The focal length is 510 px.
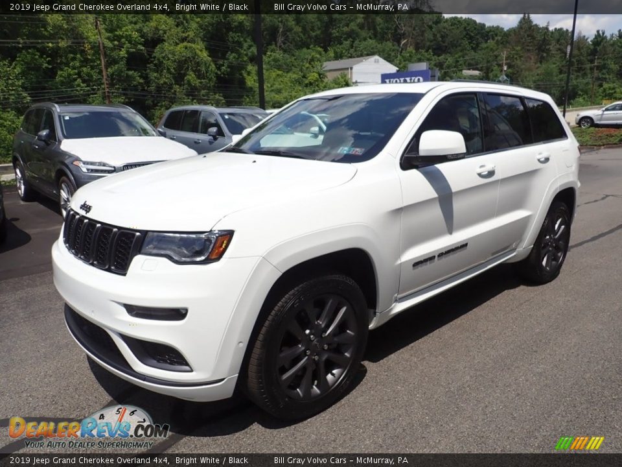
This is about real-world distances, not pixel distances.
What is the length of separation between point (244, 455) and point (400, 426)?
851 mm

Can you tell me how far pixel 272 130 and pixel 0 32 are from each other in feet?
123

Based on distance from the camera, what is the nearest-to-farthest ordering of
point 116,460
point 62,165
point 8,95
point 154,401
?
point 116,460, point 154,401, point 62,165, point 8,95

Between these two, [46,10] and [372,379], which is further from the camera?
[46,10]

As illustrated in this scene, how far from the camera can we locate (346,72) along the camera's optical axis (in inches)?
2835

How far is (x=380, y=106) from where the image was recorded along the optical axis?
3.60 metres

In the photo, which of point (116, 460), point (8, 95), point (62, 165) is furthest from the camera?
point (8, 95)

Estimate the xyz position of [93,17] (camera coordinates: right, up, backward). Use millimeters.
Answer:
(-16497, 16398, -38688)

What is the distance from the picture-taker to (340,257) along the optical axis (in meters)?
2.85

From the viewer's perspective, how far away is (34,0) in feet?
115

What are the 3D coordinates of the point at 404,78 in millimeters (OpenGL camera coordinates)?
(2319, 3827, -12625)

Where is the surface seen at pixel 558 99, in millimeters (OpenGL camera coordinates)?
(28288, 15272, -58188)

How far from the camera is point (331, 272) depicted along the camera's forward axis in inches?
110

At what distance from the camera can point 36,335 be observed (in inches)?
155

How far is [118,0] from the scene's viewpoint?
4481 centimetres

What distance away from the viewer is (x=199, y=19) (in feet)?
160

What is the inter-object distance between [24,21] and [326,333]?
131ft

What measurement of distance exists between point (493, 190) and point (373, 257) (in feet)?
4.79

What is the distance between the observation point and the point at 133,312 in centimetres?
238

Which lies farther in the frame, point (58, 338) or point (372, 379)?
point (58, 338)

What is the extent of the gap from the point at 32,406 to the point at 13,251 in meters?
3.97

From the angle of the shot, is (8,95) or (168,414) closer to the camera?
(168,414)

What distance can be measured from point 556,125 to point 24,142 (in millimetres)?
8267
